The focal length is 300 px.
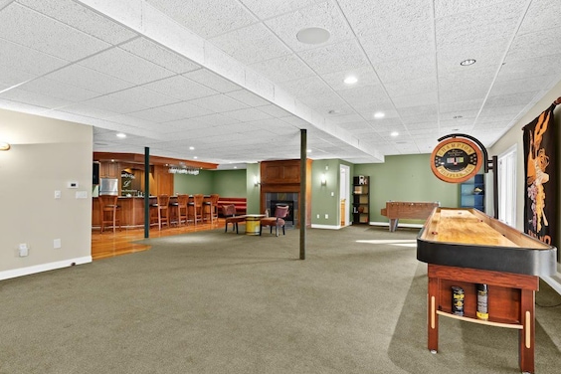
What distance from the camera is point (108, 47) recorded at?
2.66 m

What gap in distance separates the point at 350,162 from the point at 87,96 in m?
9.24

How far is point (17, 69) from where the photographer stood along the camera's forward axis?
124 inches

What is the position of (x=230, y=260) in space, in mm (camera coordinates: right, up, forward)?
(-902, -1318, 5447)

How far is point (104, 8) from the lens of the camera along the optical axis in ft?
6.92

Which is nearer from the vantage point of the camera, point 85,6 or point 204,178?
point 85,6

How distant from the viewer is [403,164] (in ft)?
36.1

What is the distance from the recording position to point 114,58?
2.88 meters

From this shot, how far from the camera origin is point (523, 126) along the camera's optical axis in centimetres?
508

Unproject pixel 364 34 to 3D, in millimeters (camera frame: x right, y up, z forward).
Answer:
(737, 1335, 2653)

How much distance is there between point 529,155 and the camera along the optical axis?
4.53 metres

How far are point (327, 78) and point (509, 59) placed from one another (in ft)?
6.20

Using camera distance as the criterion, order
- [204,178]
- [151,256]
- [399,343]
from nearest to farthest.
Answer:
[399,343], [151,256], [204,178]

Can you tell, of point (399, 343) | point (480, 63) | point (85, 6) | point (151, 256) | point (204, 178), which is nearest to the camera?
point (85, 6)

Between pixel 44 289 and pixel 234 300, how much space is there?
8.14 ft

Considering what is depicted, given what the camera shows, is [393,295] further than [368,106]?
No

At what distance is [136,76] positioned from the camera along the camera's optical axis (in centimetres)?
331

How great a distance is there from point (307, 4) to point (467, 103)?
3.67 metres

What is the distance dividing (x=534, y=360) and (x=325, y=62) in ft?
10.2

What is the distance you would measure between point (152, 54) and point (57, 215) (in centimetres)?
371

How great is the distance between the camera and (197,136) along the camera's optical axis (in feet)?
22.2

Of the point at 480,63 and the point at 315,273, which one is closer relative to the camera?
the point at 480,63

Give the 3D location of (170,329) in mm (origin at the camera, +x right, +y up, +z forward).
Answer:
(-975, -1269, 2690)
